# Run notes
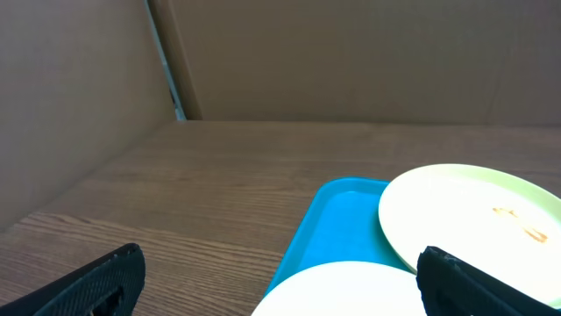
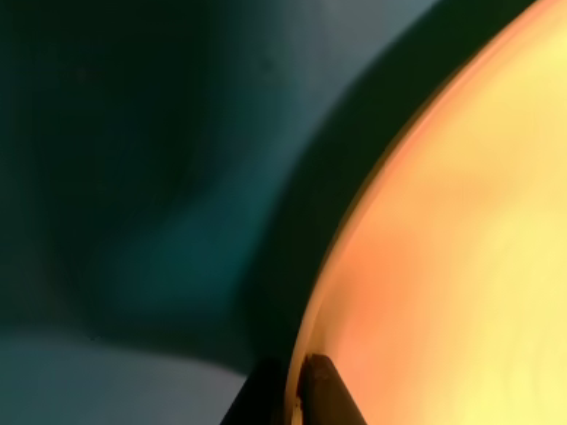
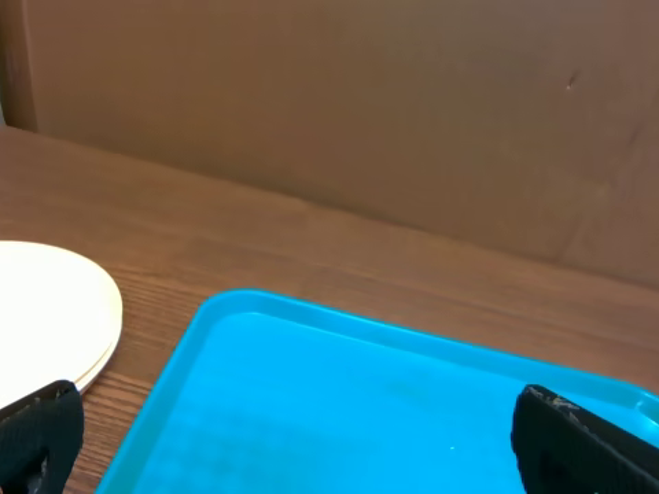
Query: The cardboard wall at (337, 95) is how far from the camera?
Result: 0.550 m
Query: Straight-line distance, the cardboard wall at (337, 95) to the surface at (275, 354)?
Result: 0.342 m
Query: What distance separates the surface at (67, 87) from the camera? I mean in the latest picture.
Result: 0.605 m
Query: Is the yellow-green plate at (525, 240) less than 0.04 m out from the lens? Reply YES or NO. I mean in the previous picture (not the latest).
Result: NO
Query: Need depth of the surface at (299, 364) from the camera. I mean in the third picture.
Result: 0.344 m
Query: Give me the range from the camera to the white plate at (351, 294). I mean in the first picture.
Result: 0.243 m
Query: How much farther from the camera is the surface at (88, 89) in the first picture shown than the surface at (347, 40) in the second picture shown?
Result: 0.460 m
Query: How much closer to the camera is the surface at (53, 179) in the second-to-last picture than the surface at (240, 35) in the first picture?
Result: 0.535 m
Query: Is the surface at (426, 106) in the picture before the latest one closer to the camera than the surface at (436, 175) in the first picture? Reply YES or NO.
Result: YES
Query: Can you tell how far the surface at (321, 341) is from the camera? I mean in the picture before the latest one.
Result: 0.092 m
